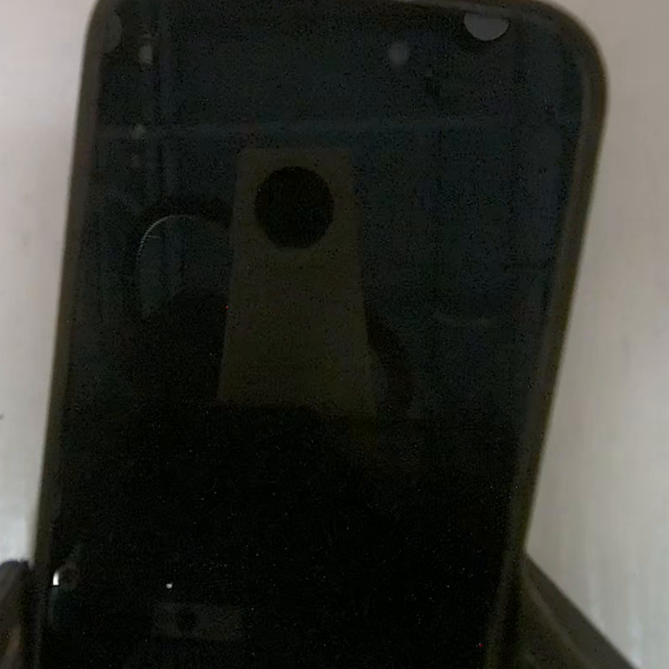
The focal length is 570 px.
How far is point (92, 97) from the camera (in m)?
0.084
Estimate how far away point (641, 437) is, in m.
0.096
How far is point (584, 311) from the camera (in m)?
0.094
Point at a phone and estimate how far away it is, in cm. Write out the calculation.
Position in the image: (221, 509)
Edges: (55, 365), (545, 418)
Size in pixels = sqrt((545 - 55)^2 + (418 - 365)^2) = 493 px
Physical size ≈ 7.5 cm
Depth = focal length * physical size / size in pixels = 570 * 7.5 / 493 = 8.7 cm
